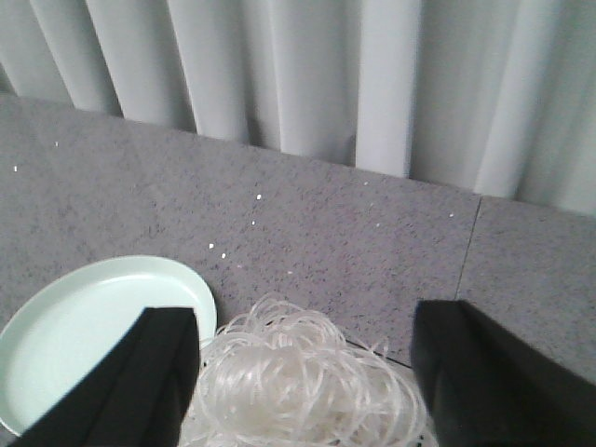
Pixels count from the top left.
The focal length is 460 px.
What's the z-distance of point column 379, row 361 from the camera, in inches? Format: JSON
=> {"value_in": 10.2}
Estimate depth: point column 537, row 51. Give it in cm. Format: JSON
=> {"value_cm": 43.1}
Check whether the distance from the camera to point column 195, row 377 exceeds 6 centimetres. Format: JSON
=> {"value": true}
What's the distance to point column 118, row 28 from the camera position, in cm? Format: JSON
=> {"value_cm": 63.3}
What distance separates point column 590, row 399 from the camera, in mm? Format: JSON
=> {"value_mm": 72}
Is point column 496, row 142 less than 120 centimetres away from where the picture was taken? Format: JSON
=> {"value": true}
